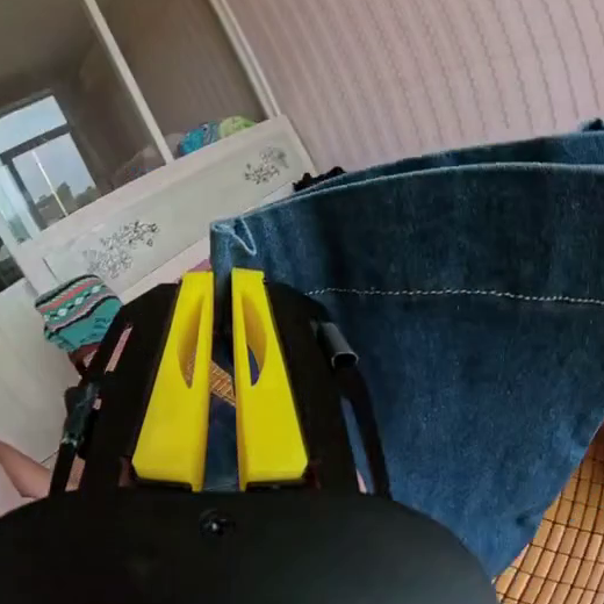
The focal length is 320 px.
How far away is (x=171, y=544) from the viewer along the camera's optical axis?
41 mm

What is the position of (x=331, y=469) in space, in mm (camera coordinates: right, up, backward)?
(7, -34, -64)

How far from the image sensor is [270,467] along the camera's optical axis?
0.062 metres

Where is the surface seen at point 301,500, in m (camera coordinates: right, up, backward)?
(0.002, -0.034, -0.052)

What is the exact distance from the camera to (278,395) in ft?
0.248

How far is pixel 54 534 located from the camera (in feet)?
0.117

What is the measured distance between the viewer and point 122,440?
0.058 meters

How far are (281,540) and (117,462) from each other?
35mm

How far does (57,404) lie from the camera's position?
119.2 cm

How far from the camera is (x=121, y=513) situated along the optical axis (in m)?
0.043

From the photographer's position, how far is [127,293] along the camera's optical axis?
1.302 meters

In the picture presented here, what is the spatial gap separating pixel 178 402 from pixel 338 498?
1.58 inches

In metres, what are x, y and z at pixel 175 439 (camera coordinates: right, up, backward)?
(-0.025, -0.030, -0.062)

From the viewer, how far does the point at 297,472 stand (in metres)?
0.063
